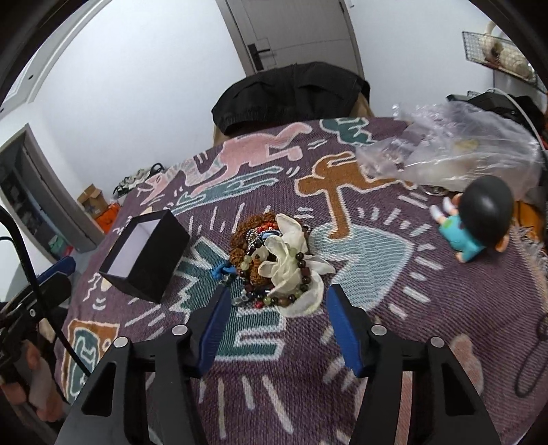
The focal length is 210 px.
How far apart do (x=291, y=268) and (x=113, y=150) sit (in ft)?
7.446

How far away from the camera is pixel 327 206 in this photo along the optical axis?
25.9 centimetres

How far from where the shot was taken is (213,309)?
0.297 feet

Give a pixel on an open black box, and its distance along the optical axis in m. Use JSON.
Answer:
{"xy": [145, 253], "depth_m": 0.217}

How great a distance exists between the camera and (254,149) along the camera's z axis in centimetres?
42.3

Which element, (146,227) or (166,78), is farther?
(166,78)

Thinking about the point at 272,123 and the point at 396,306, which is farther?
the point at 272,123

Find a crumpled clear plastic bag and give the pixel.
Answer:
(455, 154)

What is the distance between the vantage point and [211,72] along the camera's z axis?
1.171m

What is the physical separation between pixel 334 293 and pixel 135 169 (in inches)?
88.83

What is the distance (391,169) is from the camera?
0.704 ft

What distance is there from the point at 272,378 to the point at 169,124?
1.900 metres

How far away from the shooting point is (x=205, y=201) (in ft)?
1.166

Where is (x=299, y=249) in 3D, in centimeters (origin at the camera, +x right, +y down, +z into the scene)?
(2.0, 1.2, 19.1)

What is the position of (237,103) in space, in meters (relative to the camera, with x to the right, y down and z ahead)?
(-0.124, -0.409, 0.551)

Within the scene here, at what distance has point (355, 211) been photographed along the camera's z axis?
239 mm

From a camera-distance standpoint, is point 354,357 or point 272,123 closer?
point 354,357

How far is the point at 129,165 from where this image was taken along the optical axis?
164.3cm

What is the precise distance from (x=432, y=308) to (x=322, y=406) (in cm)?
11.9
